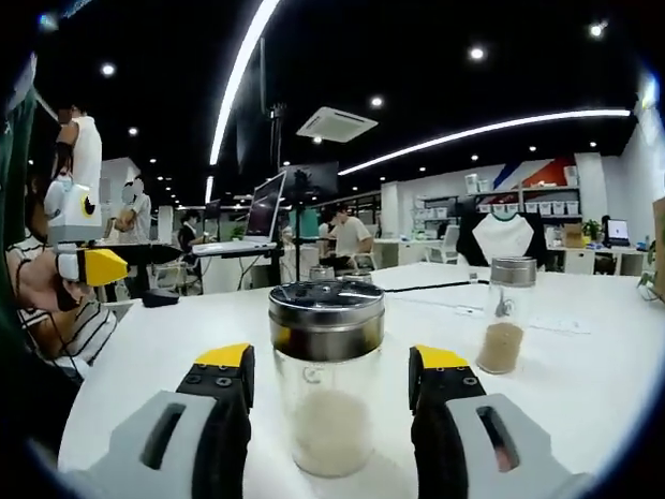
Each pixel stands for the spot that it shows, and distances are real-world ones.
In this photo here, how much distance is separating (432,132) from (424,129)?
22.6cm

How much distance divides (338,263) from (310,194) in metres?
0.802

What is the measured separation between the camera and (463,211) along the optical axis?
10.451 feet

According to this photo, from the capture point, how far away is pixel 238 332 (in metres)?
0.318

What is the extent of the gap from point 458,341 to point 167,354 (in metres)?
0.390

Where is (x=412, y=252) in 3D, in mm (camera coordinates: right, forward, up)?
(1234, 3352, -52)

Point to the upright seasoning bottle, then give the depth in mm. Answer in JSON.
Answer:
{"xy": [326, 376], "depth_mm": 82}

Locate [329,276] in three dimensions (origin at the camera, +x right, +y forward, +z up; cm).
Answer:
(-0.5, 39.3, -4.7)

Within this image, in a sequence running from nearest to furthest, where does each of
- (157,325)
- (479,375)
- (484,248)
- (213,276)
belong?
(479,375), (157,325), (484,248), (213,276)

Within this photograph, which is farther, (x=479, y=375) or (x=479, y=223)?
(x=479, y=223)

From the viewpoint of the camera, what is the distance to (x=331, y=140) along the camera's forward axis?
3444mm

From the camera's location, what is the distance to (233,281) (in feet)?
5.949

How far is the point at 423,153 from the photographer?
15.340ft

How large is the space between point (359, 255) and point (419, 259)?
1.333 metres

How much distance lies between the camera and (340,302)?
0.085 m

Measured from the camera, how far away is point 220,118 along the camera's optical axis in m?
2.354

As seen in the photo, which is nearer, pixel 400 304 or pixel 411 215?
pixel 400 304

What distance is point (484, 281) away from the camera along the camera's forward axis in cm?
34.4
